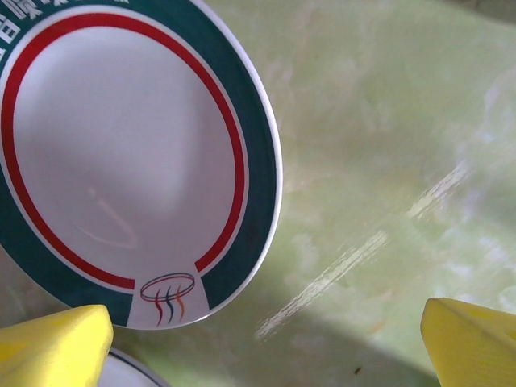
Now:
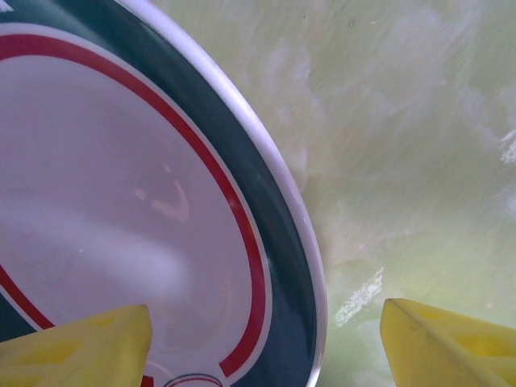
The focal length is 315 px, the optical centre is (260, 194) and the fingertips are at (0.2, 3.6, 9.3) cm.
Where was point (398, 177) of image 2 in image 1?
[327, 143]
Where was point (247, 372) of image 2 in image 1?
[216, 266]
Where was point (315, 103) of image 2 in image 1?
[291, 94]
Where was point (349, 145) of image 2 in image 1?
[304, 121]
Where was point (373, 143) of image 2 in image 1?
[317, 122]
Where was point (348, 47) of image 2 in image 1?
[312, 68]
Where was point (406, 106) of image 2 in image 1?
[336, 104]
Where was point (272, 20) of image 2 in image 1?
[276, 46]
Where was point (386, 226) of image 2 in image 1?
[317, 171]
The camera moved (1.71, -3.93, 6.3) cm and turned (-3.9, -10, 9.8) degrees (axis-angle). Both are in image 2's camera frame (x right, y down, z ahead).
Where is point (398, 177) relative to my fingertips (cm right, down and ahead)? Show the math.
Match in image 1: (327, 143)
Lens distortion: small
With the camera's turn undone = (327, 143) rotated by (3.9, 10, -9.8) degrees = (376, 101)
Disparity in y = 101 - 177 = -76 px
Pixels from centre = 101 - 194 = -93 px
Depth = (focal length × move down - pixels from centre × move ahead) / disparity = (315 × (-3.93) - (-93) × 6.3) / (-76) = (-1237.95 - (-585.9)) / (-76) = -652.05 / (-76) = 8.6 cm
Right of the camera = (x - centre x) × depth / focal length = (398 - 260) × 8.6 / 315 = 3.8 cm
Down from the camera = (y - centre y) × depth / focal length = (177 - 194) × 8.6 / 315 = -0.5 cm
Offset = (right, down, depth) - fingertips = (3.8, -0.5, 8.6) - (0.2, 3.6, 9.3) = (3.6, -4.1, -0.7) cm
Between the fingers? no
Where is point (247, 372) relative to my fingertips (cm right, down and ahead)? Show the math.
Match in image 1: (216, 266)
Lens distortion: small
With the camera's turn undone = (216, 266) rotated by (3.9, 10, -9.8) degrees = (282, 245)
Disparity in y = 245 - 372 = -127 px
Pixels from centre = 245 - 194 = 51 px
Depth = (focal length × move down - pixels from centre × move ahead) / disparity = (315 × (-3.93) - 51 × 6.3) / (-127) = (-1237.95 - 321.3) / (-127) = -1559.25 / (-127) = 12.3 cm
Right of the camera = (x - centre x) × depth / focal length = (247 - 260) × 12.3 / 315 = -0.5 cm
Down from the camera = (y - centre y) × depth / focal length = (372 - 194) × 12.3 / 315 = 7.0 cm
Offset = (right, down, depth) - fingertips = (-0.5, 7.0, 12.3) - (0.2, 3.6, 9.3) = (-0.7, 3.4, 3.0) cm
Between the fingers? no
